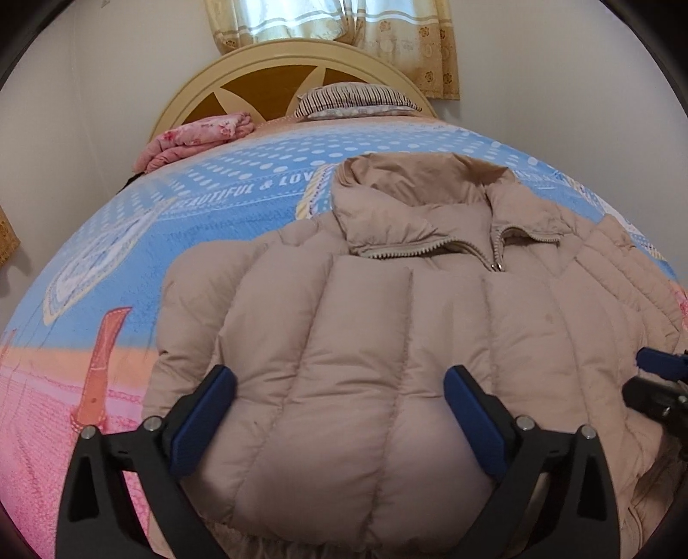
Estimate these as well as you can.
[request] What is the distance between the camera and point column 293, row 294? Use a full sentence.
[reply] The camera is separated from point column 293, row 294 by 12.7 cm.
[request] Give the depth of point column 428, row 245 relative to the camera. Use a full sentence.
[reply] Point column 428, row 245 lies at roughly 20.2 cm from the camera.
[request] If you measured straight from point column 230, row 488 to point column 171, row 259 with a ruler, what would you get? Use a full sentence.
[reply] The distance separating point column 230, row 488 and point column 171, row 259 is roughly 27.7 cm.
